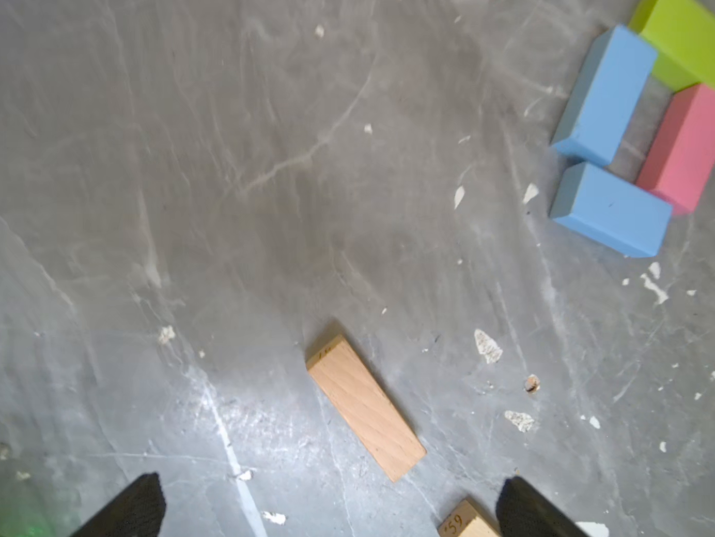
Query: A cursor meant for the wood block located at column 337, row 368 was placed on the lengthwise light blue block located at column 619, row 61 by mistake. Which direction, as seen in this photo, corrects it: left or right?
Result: Left.
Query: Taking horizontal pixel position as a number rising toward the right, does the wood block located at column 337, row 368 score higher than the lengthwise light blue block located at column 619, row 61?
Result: No.
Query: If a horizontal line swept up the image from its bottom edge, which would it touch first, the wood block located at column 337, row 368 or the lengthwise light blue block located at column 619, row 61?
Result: The wood block.
